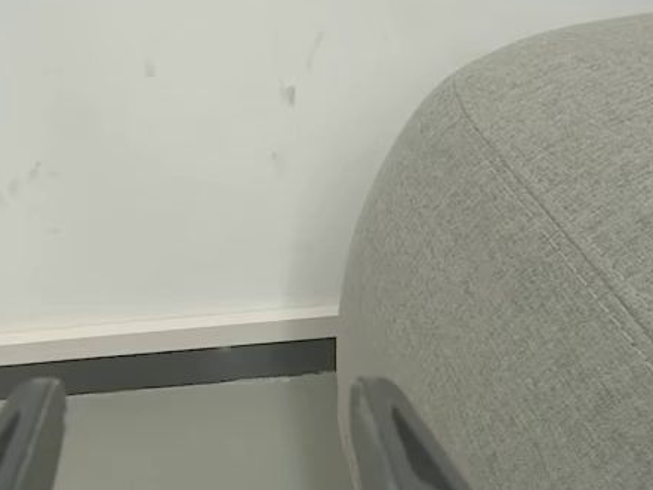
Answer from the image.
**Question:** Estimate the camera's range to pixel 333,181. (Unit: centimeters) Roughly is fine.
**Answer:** 52 centimeters

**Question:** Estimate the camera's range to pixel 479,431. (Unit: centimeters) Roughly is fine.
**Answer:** 24 centimeters

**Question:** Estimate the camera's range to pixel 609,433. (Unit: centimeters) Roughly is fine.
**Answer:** 19 centimeters

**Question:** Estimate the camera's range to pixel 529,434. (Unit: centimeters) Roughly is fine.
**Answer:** 21 centimeters

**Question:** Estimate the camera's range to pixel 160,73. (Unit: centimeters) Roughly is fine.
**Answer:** 46 centimeters

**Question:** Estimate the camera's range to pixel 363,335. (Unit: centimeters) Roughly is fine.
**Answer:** 36 centimeters

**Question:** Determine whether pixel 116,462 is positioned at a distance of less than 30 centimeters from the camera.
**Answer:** no

